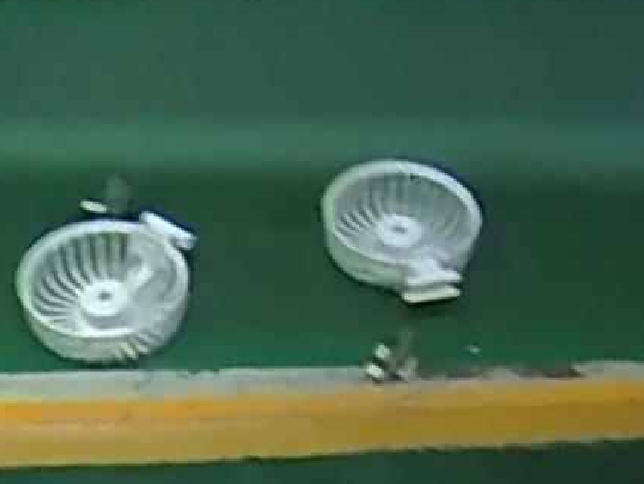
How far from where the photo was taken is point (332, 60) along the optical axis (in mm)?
1199

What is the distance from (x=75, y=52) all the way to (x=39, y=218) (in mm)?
534

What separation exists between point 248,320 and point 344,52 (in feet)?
1.379

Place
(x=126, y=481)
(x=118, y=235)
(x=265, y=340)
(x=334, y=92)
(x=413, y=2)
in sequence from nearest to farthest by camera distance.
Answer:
(x=126, y=481), (x=118, y=235), (x=265, y=340), (x=413, y=2), (x=334, y=92)

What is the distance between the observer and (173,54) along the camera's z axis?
4.193ft

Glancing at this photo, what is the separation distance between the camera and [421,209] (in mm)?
710

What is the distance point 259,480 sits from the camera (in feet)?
1.965

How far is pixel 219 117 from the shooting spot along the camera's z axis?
4.337ft

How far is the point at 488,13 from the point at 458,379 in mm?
471

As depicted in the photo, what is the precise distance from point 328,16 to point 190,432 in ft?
2.047

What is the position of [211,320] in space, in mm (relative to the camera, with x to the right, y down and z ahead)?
(-77, 55, 860)

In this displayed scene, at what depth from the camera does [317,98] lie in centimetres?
125.4

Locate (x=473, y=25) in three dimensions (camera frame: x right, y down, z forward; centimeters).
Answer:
(13.2, -18.9, 107.4)

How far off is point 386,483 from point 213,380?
0.353ft

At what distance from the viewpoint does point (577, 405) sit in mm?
680

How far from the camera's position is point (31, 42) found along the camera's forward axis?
1325mm

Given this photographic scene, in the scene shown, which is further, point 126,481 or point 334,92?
point 334,92

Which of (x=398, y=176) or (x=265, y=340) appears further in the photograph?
(x=265, y=340)

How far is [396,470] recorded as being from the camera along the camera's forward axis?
60.7 cm

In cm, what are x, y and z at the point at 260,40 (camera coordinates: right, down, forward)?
(-6.1, -20.1, 122.3)

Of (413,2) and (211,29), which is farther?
(211,29)

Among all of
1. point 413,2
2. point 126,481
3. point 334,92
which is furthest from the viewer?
point 334,92

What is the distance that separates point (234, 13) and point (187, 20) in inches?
2.23
